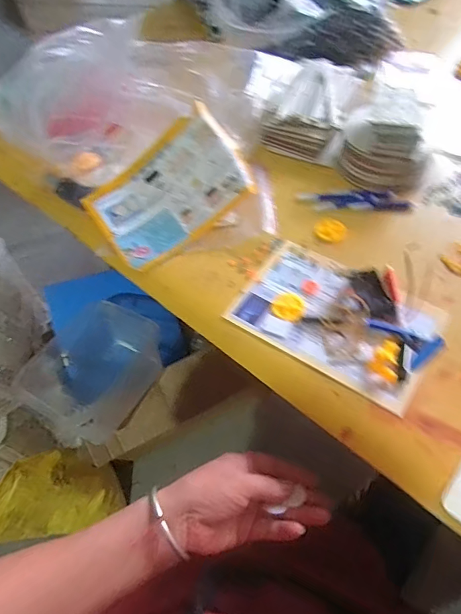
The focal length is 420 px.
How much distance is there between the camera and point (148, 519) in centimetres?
37.4

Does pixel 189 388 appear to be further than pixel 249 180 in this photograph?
Yes

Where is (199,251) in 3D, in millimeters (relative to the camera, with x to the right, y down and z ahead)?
(-40, -70, 532)

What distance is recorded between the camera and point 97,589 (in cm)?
34.6

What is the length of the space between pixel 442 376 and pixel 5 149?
2.276ft

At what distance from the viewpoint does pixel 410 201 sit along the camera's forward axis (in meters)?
0.559

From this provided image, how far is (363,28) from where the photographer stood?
732 mm

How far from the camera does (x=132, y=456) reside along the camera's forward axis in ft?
3.611

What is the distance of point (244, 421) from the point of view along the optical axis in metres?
1.202

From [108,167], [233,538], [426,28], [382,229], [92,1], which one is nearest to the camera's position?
[233,538]

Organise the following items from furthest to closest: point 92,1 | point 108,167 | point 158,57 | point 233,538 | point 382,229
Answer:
1. point 92,1
2. point 158,57
3. point 108,167
4. point 382,229
5. point 233,538

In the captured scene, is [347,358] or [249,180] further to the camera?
[249,180]

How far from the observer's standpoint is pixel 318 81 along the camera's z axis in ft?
2.137

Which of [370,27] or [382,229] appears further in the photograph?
[370,27]

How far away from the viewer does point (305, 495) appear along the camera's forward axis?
1.385ft

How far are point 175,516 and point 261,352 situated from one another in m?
0.174

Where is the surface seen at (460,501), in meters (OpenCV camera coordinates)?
(0.195, 0.165, 0.360)

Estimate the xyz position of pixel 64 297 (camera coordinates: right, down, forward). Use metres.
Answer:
(-0.347, -0.020, 0.885)

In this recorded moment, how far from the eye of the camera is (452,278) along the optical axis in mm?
489

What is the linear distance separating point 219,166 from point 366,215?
0.199m

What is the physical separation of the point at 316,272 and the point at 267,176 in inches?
6.89

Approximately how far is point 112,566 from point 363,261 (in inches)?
15.92

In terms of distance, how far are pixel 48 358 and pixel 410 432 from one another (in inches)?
27.36
